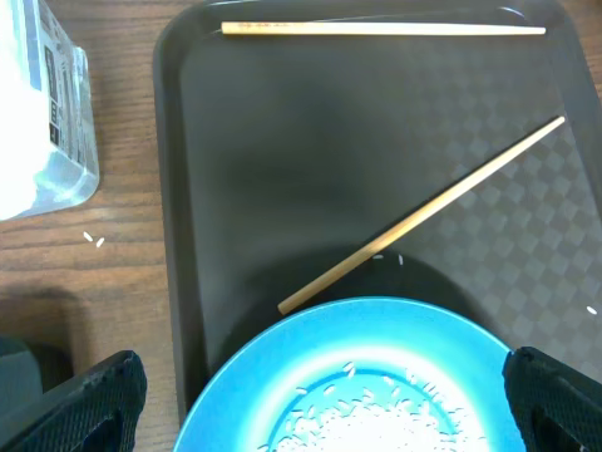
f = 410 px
[request] I need the approach-axis distance from the fingertips to the shallow black rectangular tray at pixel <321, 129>. Roughly is fine. Don't use digits.
[reply] twenty-one centimetres
[request] I need the approach-axis distance from the fingertips to the large blue bowl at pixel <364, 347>. Roughly is fine. Don't use digits.
[reply] eleven centimetres
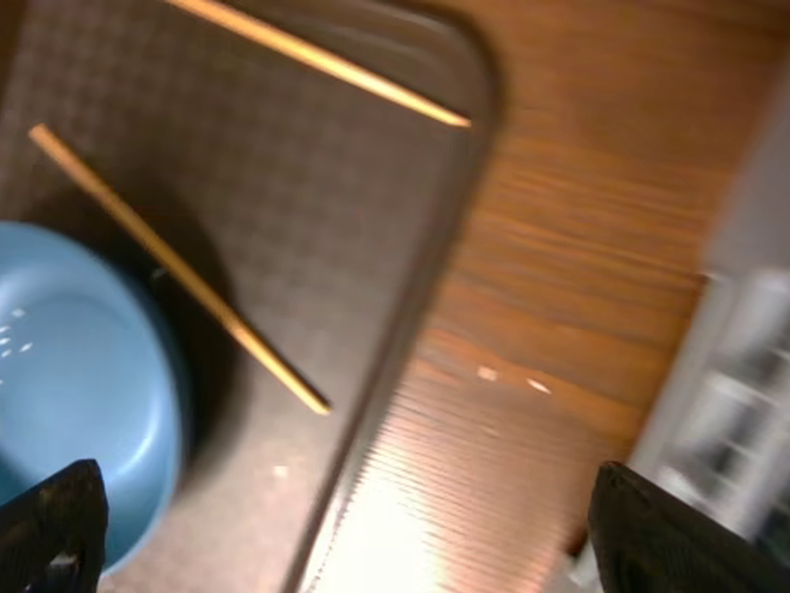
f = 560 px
[request] I need the approach-axis distance from the fingertips to the large blue bowl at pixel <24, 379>. Roughly is fine. Don't use digits.
[reply] twenty-three centimetres
[request] I need the approach-axis distance from the fingertips to the wooden chopstick at pixel <55, 148>. Roughly is fine. Don't use digits.
[reply] twenty-seven centimetres
